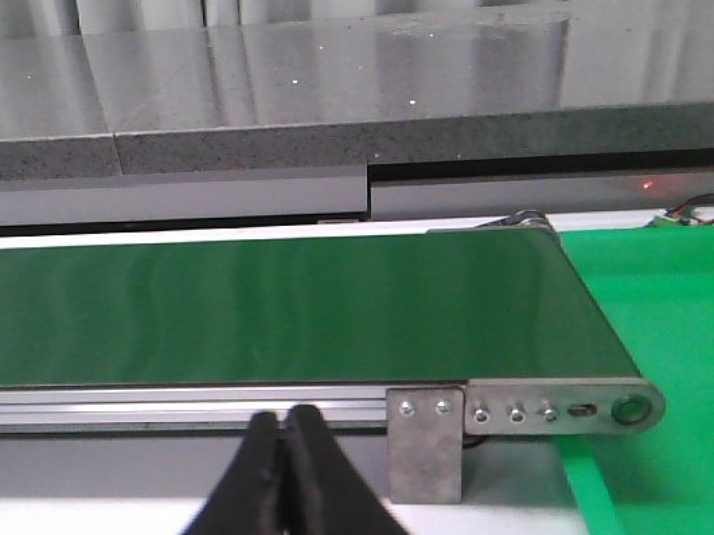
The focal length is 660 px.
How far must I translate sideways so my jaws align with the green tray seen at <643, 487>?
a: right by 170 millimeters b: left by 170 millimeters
a
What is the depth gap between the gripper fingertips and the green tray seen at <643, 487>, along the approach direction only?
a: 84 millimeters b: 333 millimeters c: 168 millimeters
c
